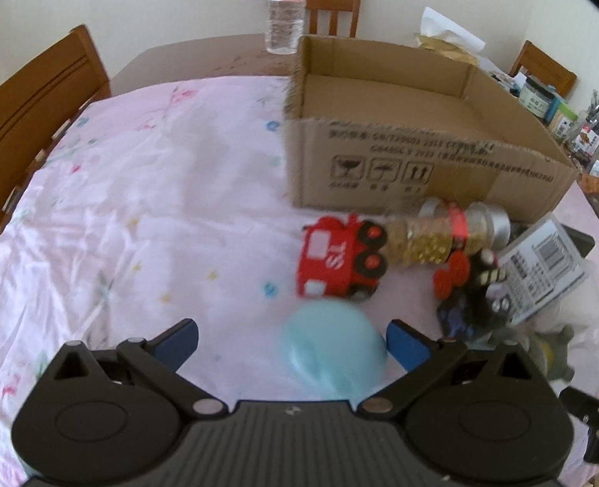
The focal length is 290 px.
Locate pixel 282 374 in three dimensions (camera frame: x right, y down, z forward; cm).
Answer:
(-0.9, 7.1, 14.4)

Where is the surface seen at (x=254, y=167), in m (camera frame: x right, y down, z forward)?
(-0.037, -0.063, 0.233)

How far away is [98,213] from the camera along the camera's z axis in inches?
7.76

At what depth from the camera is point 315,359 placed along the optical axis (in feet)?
0.402

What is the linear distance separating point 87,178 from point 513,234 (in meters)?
0.402

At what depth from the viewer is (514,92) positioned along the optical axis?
1.432ft

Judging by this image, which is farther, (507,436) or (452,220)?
(452,220)

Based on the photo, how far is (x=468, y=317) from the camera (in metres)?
0.134

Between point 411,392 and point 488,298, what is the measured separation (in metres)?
0.093

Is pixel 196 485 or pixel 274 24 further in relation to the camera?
pixel 274 24

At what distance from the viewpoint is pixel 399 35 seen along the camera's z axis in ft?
3.268

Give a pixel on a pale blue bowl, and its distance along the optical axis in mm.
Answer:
(332, 350), 124 mm

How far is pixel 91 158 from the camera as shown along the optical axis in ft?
0.790

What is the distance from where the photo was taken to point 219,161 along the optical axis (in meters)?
0.235

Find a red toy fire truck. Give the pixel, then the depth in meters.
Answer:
(341, 260), 0.155 meters

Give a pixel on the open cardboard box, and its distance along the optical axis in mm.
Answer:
(423,156), 165 mm

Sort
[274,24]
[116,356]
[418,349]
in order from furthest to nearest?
[274,24] → [418,349] → [116,356]

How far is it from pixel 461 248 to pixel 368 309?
0.072 metres

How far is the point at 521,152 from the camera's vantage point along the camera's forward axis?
0.149 meters

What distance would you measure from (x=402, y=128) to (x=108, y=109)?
14.88 inches

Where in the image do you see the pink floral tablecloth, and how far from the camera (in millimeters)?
(142, 210), 199 millimeters
